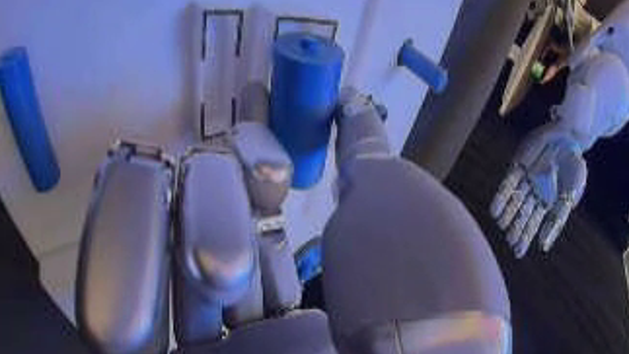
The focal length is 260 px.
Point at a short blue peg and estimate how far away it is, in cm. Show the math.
Location: (421, 65)
Endpoints: (400, 49), (445, 88)
Apparent size = sqrt((445 - 400)^2 + (88 - 49)^2) = 60 px
Physical size: about 4.2 cm
Depth = focal length * physical size / apparent size = 260 * 4.2 / 60 = 18.2 cm
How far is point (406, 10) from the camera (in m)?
0.170
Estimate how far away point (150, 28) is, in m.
0.088
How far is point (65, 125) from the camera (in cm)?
8.3
